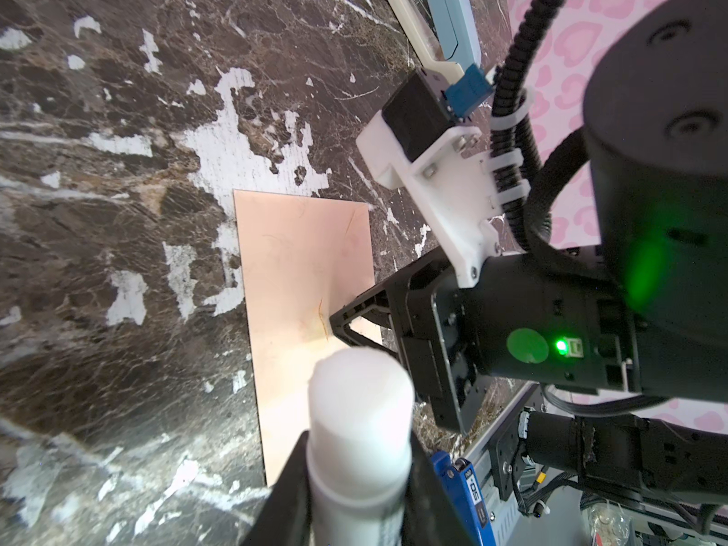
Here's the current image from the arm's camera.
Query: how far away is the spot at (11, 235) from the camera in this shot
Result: Around 11.2 centimetres.
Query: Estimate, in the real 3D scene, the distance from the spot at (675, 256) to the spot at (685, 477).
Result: Around 35.6 centimetres.
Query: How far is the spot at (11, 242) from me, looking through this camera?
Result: Around 11.2 centimetres.
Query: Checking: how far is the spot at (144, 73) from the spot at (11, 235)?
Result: Around 9.1 centimetres.
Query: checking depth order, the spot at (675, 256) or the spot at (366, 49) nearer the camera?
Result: The spot at (675, 256).
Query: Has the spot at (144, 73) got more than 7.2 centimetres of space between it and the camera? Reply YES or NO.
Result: YES.
